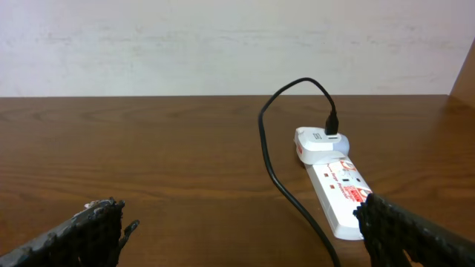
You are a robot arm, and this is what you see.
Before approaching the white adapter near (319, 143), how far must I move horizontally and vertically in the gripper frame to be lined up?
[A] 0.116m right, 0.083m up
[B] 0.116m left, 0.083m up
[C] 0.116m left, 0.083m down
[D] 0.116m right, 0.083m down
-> D
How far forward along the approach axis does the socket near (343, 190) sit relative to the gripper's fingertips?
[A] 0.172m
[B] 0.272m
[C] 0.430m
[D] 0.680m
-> A
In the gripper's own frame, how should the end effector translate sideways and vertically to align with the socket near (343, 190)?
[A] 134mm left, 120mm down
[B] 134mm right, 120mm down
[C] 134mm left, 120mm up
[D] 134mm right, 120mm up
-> B
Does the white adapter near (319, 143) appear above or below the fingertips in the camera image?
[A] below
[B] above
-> B
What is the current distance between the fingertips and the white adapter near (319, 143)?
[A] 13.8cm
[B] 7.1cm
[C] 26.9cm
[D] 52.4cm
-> C
